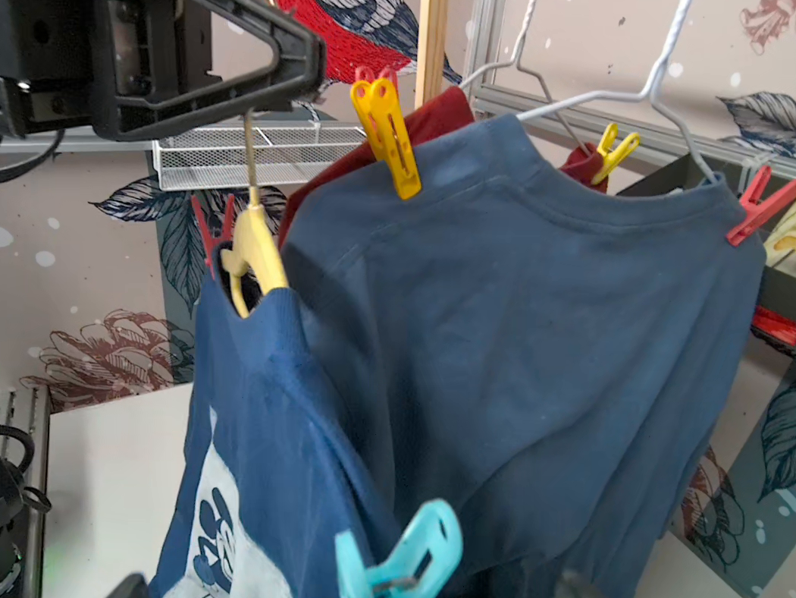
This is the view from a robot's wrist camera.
### Suppose the yellow clip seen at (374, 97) is pushed on its left side, camera view. Does it slide toward the red plastic clothespin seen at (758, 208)?
yes

### Seen from the wrist camera, if a straight sideways move brings the gripper against the red plastic clothespin, which side of the red plastic clothespin, left or right, stays untouched?
right

### If you convert top-origin pixel y to y-up coordinates using y' = height - y, which has the smaller y', the red plastic clothespin or the yellow clip?
the red plastic clothespin

